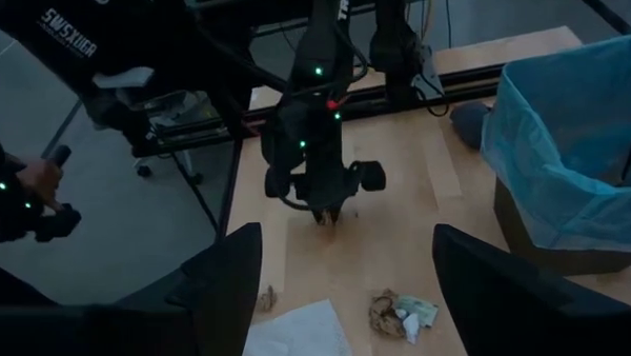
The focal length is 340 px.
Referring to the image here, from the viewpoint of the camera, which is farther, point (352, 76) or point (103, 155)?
point (103, 155)

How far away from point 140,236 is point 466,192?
1.559 meters

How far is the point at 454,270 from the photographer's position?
0.089m

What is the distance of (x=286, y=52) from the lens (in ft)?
8.206

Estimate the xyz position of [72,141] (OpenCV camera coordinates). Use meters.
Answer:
(-1.705, -0.254, 2.350)

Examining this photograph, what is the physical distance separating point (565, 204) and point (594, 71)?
0.677ft

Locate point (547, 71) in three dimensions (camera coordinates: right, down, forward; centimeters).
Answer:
(27.0, -12.4, 39.9)

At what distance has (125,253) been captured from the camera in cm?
159.8

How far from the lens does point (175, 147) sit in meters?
0.820

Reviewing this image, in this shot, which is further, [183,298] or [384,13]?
[384,13]

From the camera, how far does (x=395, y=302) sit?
1.573ft

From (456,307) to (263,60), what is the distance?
8.525 feet

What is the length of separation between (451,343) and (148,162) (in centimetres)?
195.0

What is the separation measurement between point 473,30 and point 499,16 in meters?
0.201

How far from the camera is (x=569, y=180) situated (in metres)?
0.289

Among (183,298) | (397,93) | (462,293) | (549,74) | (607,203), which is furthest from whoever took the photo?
(397,93)

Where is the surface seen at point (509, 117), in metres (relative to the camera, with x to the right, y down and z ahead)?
(0.210, -0.065, 0.372)

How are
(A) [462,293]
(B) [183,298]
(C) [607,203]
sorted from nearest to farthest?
(B) [183,298]
(A) [462,293]
(C) [607,203]

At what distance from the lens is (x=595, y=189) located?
0.923 feet

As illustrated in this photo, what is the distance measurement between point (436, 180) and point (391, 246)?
0.495ft

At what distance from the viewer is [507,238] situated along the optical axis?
504 millimetres

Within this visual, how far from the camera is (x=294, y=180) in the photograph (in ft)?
1.679

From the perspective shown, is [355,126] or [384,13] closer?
[384,13]
